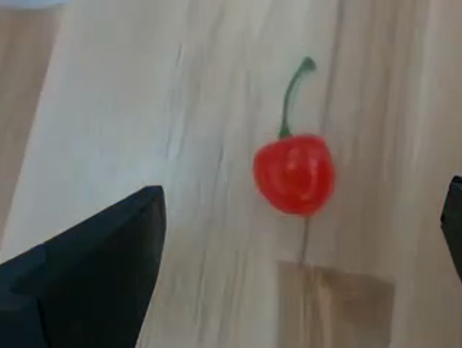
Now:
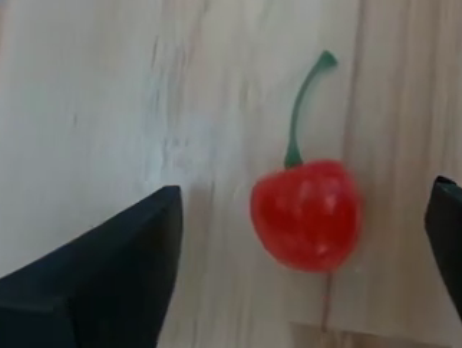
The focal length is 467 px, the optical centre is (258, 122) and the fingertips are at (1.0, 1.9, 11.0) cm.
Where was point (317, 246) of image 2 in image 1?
[301, 196]
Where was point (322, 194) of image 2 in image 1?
[306, 158]
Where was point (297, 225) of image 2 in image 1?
[287, 180]
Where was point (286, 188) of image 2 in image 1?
[280, 152]
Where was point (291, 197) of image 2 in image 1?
[283, 160]
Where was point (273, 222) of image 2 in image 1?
[269, 177]
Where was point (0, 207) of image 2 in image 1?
[48, 176]
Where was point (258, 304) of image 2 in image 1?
[253, 245]
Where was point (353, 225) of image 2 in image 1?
[328, 180]
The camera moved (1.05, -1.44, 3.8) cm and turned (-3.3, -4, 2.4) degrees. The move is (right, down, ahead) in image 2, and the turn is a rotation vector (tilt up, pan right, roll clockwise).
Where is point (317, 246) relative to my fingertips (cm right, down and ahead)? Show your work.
Same point in image 1: (301, 196)
Lens distortion: small
Corrected for the turn = (301, 196) rotated by (3.3, 4, -2.4) degrees = (336, 167)
Parallax in y = 167 - 246 = -79 px
Pixels from centre = 167 - 122 = 45 px
Depth = (focal length · move down - pixels from centre · move ahead) / parallax = (467 · (-1.44) - 45 · 3.8) / (-79) = (-672.48 - 171) / (-79) = -843.48 / (-79) = 10.7 cm
Right of the camera = (x - centre x) · depth / focal length = (317 - 258) · 10.7 / 467 = 1.4 cm
Down from the camera = (y - centre y) · depth / focal length = (246 - 122) · 10.7 / 467 = 2.8 cm
Offset = (right, down, depth) - fingertips = (1.4, 2.8, 10.7) - (1.0, 1.9, 11.0) = (0.4, 0.9, -0.3) cm
Between the fingers? yes
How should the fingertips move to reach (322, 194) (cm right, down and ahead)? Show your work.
Same point in image 1: (306, 158)
Lens distortion: small
Corrected for the turn = (306, 158) rotated by (3.3, 4, -2.4) degrees = (340, 129)
Parallax in y = 129 - 194 = -65 px
Pixels from centre = 129 - 122 = 7 px
Depth = (focal length · move down - pixels from centre · move ahead) / parallax = (467 · (-1.44) - 7 · 3.8) / (-65) = (-672.48 - 26.6) / (-65) = -699.08 / (-65) = 10.8 cm
Right of the camera = (x - centre x) · depth / focal length = (322 - 258) · 10.8 / 467 = 1.5 cm
Down from the camera = (y - centre y) · depth / focal length = (194 - 122) · 10.8 / 467 = 1.7 cm
Offset = (right, down, depth) - fingertips = (1.5, 1.7, 10.8) - (1.0, 1.9, 11.0) = (0.5, -0.2, -0.2) cm
Between the fingers? yes
